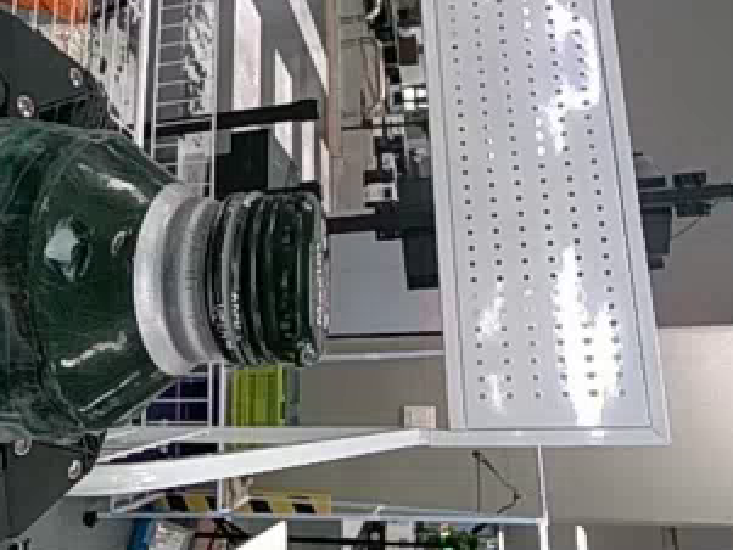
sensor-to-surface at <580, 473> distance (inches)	78.7
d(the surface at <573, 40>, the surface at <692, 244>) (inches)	88.6
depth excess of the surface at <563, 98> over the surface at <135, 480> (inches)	11.0
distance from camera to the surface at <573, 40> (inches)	22.3
